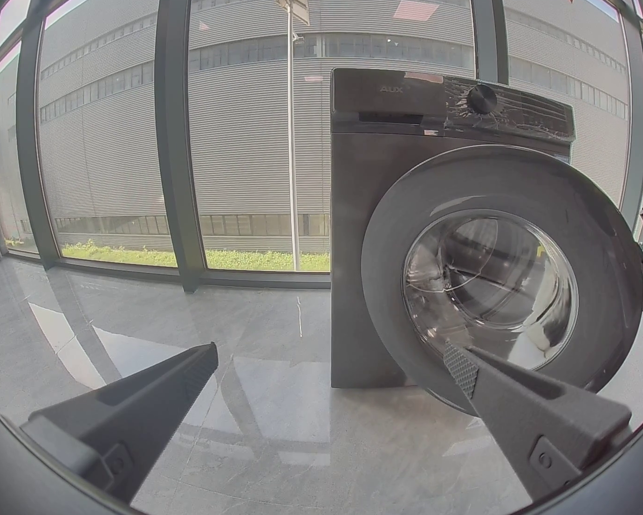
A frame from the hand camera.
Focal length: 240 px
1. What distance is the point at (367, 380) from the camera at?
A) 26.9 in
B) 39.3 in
A
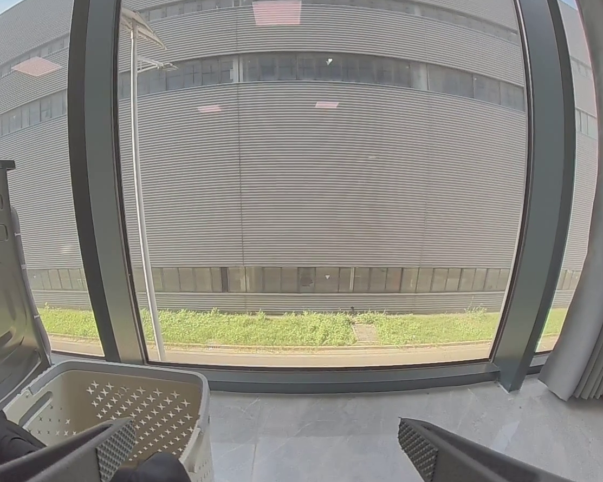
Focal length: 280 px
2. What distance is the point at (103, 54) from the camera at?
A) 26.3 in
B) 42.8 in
A
